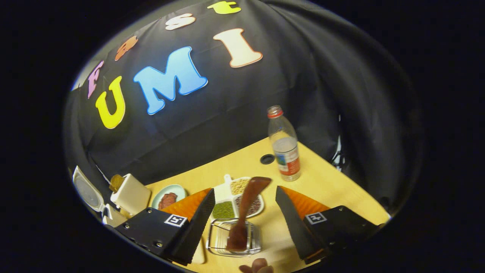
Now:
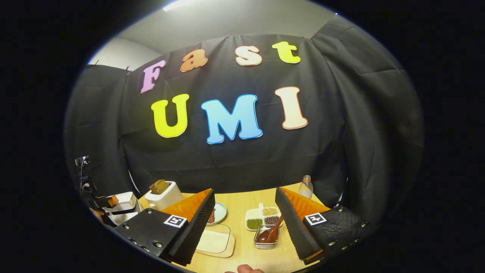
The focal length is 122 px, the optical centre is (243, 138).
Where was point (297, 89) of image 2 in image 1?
[240, 30]
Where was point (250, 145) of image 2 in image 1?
[196, 98]
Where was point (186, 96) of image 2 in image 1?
[119, 78]
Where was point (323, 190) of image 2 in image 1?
[312, 138]
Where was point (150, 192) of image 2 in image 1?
[113, 192]
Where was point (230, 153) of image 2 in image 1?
[177, 117]
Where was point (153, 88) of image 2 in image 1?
[95, 88]
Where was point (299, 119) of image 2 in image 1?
[251, 54]
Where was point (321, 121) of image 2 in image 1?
[281, 54]
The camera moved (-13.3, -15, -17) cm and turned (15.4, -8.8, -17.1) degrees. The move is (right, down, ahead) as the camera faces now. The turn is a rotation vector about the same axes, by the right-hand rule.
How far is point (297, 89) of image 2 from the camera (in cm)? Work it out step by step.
Same point in image 1: (240, 30)
Lens distortion: too large to triangulate
Depth by eye ≈ 72.9 cm
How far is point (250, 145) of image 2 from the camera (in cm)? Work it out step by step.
Same point in image 1: (196, 98)
Lens distortion: too large to triangulate
Depth by eye ≈ 74.8 cm
